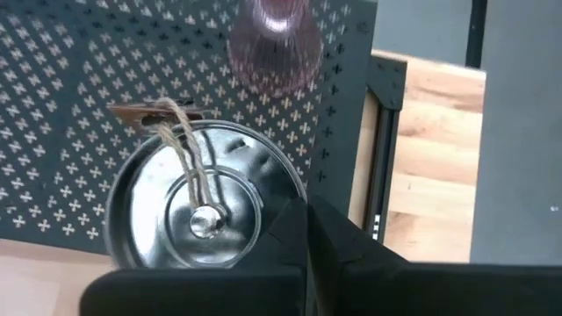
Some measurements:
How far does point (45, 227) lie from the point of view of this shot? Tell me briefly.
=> Depth: 0.186 m.
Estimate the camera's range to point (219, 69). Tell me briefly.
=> That's 0.206 m.
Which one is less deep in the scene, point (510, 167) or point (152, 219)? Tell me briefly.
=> It's point (152, 219).
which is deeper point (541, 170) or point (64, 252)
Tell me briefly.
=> I'd go with point (541, 170).
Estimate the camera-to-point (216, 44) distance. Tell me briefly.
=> 0.208 m.
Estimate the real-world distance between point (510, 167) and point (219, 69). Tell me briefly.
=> I'd say 1.416 m.
